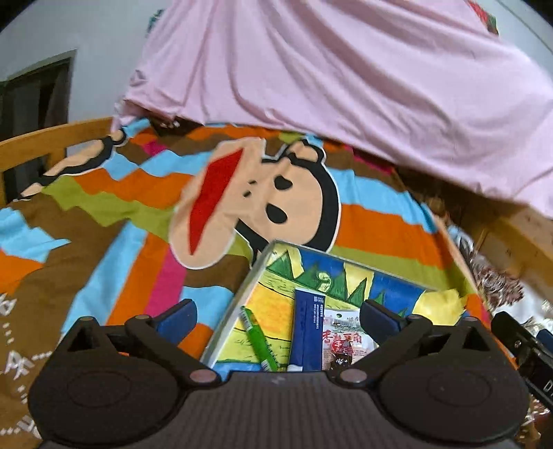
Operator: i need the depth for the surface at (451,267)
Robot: 0.407 m.
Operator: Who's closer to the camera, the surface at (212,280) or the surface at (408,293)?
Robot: The surface at (212,280).
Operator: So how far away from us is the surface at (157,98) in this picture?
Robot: 0.543 m.
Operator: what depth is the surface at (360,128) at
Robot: 0.533 m.
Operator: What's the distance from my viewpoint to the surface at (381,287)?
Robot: 0.382 m.
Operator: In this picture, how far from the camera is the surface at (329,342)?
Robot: 0.292 m.
